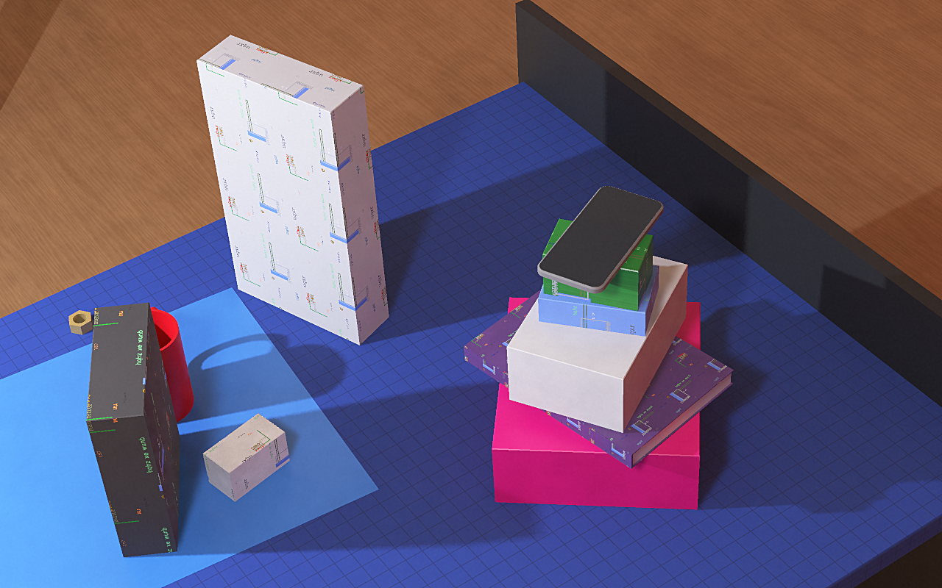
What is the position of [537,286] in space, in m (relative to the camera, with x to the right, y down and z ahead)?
(0.079, -0.009, 2.189)

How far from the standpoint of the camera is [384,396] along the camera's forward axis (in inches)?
81.29

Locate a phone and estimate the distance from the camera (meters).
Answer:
[600, 239], 1.824 meters

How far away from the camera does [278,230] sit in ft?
6.847

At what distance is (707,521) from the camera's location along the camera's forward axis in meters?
1.906

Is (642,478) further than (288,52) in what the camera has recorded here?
No

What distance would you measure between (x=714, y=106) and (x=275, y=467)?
171.4cm

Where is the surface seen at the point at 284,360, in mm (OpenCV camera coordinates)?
(-214, 77, 2116)

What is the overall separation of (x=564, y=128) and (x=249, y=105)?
0.566m

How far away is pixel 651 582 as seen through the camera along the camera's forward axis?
1.850 meters

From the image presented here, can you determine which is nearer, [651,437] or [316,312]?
[651,437]

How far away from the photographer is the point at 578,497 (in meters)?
1.921

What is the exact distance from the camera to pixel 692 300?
2157mm

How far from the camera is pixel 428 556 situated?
74.39 inches

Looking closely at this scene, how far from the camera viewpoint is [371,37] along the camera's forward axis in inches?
145.48

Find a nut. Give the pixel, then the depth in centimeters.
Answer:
[82, 325], 215.8 centimeters

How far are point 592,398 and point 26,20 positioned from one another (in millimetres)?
2315

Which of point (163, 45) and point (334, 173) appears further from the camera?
point (163, 45)

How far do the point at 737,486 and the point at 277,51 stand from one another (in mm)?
1984
